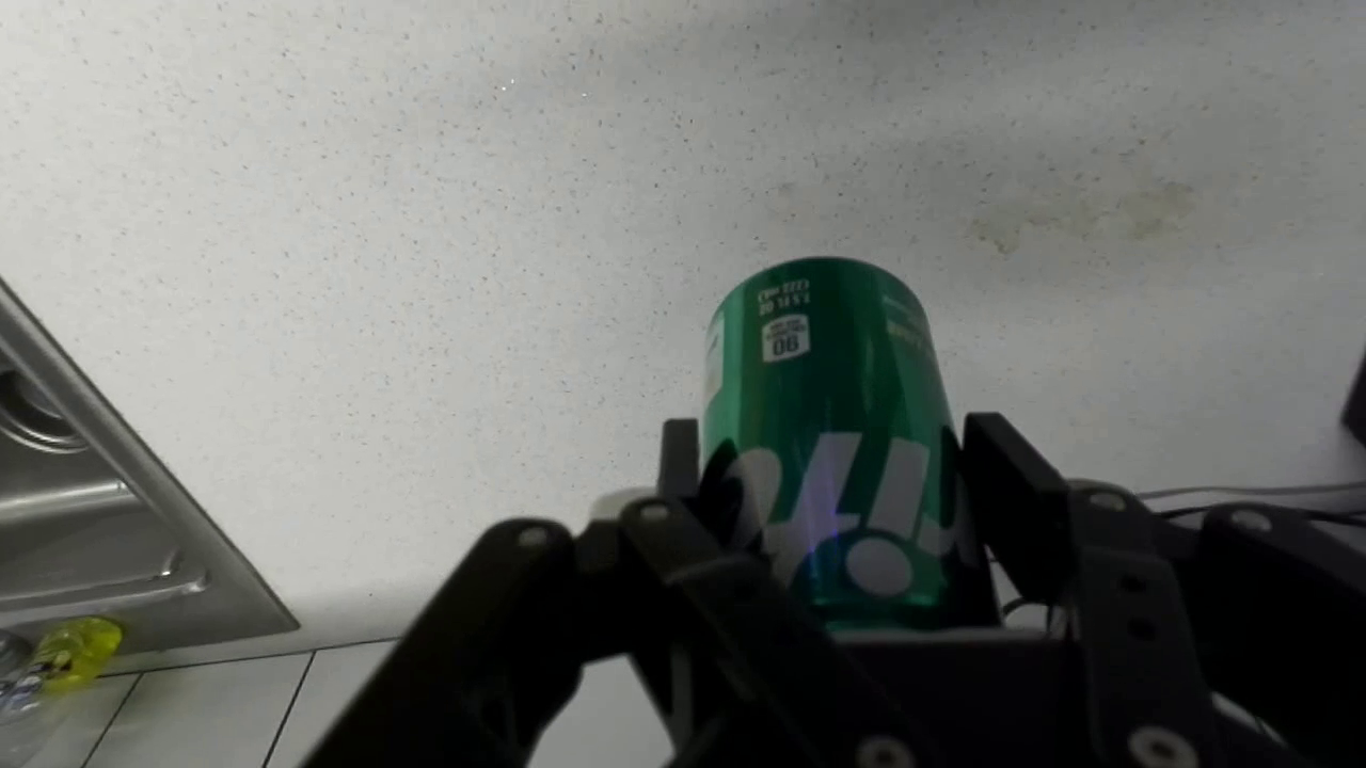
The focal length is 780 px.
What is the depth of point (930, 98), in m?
0.45
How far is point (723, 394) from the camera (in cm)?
16.7
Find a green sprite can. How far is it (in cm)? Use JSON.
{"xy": [827, 428], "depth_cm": 14.5}
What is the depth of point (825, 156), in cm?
47.8
